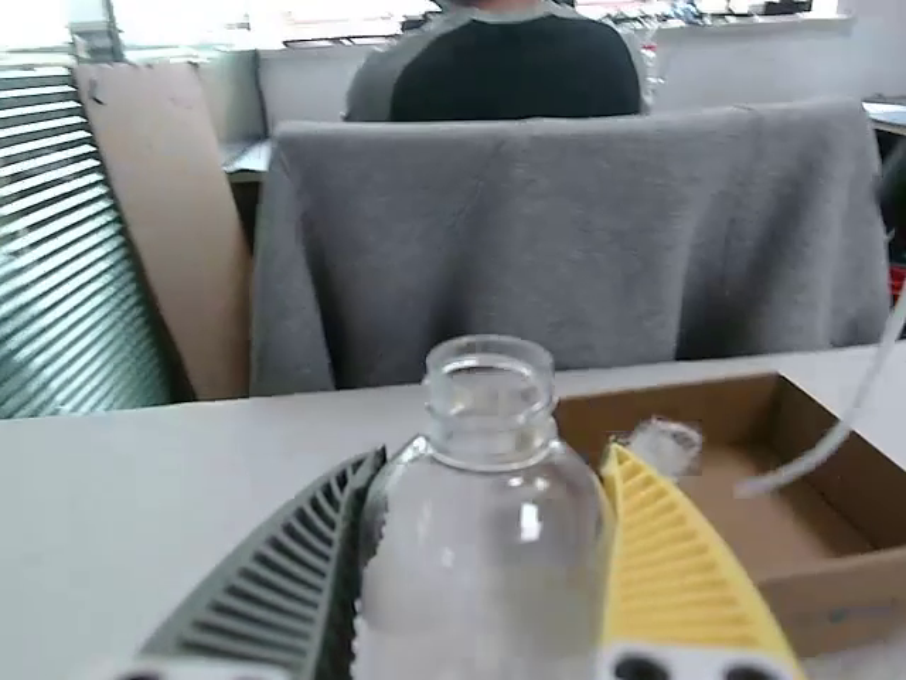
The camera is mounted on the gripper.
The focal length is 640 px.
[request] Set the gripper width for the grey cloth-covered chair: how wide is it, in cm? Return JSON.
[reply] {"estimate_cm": 18.6}
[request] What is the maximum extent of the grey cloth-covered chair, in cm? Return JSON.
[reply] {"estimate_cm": 49.5}
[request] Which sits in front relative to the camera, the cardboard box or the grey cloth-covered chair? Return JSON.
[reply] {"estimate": "cardboard box"}
